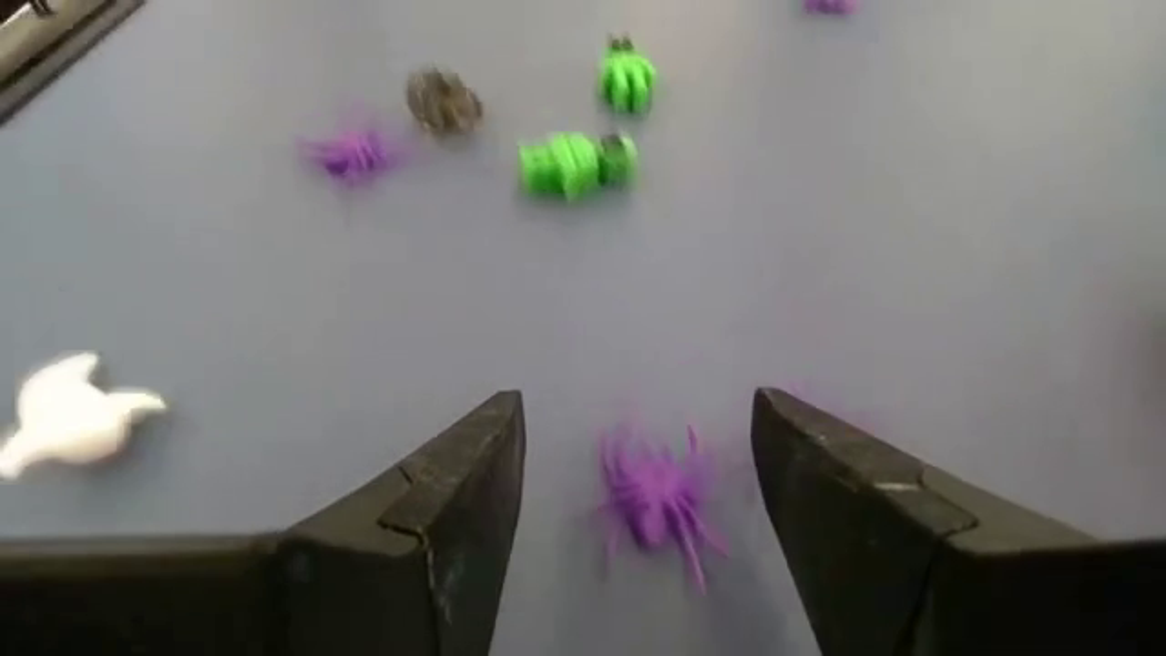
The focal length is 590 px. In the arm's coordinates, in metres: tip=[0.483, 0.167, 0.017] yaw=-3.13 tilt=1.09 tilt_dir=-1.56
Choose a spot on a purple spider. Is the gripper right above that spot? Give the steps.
Purple spider: pixel (658, 496)
Where the gripper would land: (629, 472)
Offset right in the image ≈ 0.006 m
Offset up in the image ≈ -0.005 m
Image right, in the arm's axes = (cos(yaw), sin(yaw)) = (cos(-3.13), sin(-3.13)) = (-1.000, -0.012)
Image up, in the arm's axes = (-sin(yaw), cos(yaw)) = (0.012, -1.000)
Move = offset right × image right + offset up × image up = 0.006 × (-1.000, -0.012) + (-0.005) × (0.012, -1.000) = (-0.006, 0.005) m
New position = tip + move = (0.483, 0.167) + (-0.006, 0.005) = (0.477, 0.172) m
Length of the move = √((-0.006)² + 0.005²) = 0.008 m
Lined up (within 0.02 m)? 0.008 < 0.02, so yes
